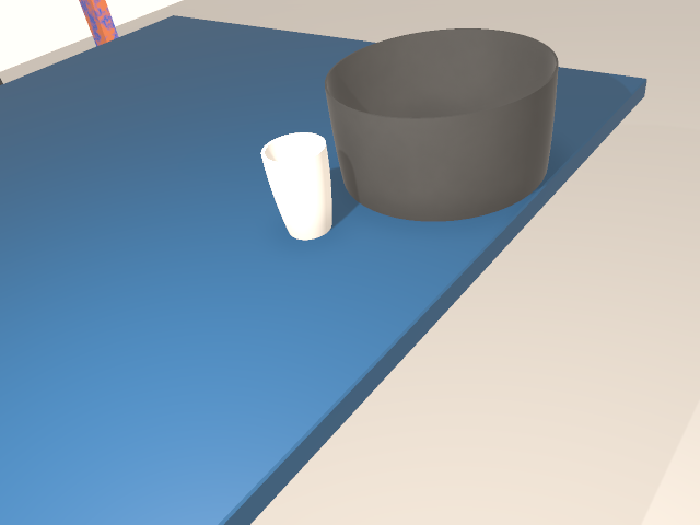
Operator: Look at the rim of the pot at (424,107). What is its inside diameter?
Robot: 255 millimetres
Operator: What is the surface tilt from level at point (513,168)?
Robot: 88°
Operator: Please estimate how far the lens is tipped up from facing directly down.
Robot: 53°
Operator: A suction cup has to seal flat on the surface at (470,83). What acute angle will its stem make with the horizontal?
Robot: 2°
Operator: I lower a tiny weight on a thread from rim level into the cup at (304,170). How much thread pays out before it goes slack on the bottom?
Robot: 92 millimetres
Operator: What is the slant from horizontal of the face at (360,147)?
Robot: 89°
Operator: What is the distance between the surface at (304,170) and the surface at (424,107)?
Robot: 307 millimetres
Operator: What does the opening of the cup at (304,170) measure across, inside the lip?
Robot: 61 millimetres
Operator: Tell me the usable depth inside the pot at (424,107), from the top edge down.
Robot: 122 millimetres
